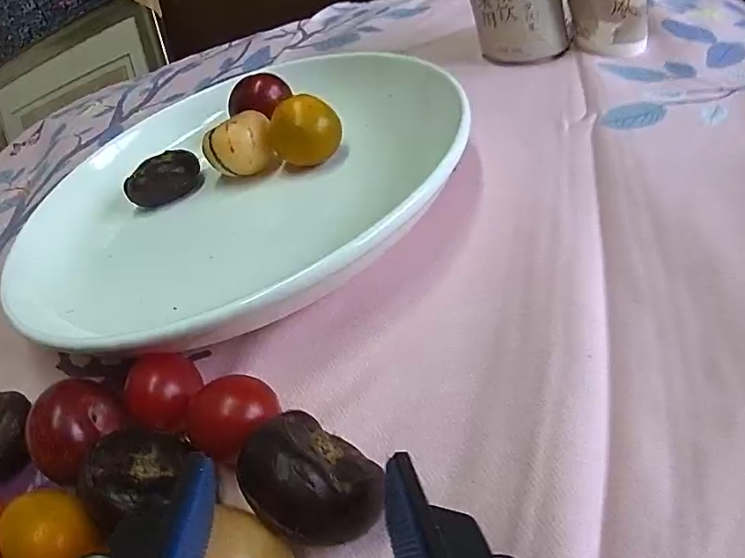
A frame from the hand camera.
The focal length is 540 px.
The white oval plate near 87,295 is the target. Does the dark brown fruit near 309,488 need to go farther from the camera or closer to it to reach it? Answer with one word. Farther.
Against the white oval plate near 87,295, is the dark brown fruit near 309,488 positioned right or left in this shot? Right.
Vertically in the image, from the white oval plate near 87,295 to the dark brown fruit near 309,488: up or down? Down.
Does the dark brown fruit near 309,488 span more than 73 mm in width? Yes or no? No.
